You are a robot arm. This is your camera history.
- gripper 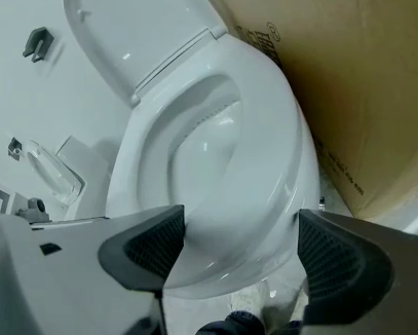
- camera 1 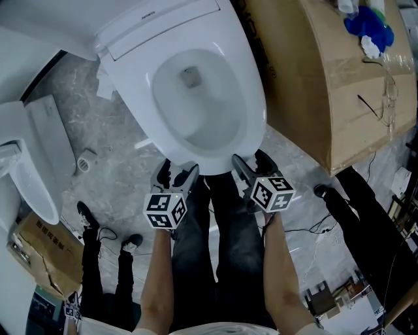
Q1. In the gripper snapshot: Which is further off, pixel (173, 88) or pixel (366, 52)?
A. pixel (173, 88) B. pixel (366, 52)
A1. A

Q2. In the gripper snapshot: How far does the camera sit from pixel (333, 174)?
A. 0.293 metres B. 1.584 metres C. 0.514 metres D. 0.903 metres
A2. A

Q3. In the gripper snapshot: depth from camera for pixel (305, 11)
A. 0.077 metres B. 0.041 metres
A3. A

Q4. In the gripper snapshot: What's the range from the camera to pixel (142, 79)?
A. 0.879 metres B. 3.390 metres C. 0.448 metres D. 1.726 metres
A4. C

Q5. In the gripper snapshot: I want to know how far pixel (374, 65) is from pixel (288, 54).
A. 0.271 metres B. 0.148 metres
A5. B

